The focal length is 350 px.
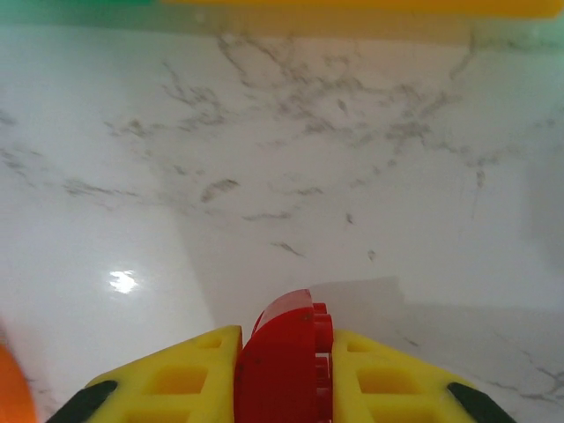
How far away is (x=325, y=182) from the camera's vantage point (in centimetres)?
12.3

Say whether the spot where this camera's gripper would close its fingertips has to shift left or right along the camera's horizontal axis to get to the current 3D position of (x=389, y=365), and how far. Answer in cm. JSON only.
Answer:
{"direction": "right", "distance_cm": 2.1}

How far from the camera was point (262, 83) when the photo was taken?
0.426 ft

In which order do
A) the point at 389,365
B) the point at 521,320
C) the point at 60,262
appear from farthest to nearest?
the point at 60,262
the point at 521,320
the point at 389,365

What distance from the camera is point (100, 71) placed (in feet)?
0.46

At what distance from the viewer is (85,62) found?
14.1 cm

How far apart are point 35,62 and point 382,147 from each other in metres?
0.15

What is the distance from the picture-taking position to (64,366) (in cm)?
12.9

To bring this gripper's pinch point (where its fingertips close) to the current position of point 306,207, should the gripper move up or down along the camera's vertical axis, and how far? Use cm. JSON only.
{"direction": "up", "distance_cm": 3.8}

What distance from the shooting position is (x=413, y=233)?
0.386 ft

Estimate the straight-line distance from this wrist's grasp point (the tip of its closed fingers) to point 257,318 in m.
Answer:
0.03

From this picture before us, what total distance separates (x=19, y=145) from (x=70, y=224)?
4.1 centimetres

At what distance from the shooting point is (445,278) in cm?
11.5

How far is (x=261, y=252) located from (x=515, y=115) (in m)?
0.10

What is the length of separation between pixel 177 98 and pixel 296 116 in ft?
0.15

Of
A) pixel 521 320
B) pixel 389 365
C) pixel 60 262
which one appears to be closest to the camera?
pixel 389 365

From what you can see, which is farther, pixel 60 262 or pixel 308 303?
pixel 60 262

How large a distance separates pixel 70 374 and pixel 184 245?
0.212 feet

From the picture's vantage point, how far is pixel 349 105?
0.12 m

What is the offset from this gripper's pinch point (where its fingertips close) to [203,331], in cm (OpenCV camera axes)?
(-2.9, 0.6, 3.1)

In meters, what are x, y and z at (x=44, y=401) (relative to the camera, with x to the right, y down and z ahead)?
(-0.089, 0.070, 0.129)

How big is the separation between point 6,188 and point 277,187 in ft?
0.36

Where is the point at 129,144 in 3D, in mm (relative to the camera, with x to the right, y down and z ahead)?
(-59, -27, 135)

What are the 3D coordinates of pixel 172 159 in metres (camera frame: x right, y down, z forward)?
(-0.042, -0.021, 0.132)

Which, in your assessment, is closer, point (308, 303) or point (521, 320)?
point (308, 303)

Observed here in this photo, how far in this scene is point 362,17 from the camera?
0.13 metres

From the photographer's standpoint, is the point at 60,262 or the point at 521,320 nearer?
the point at 521,320
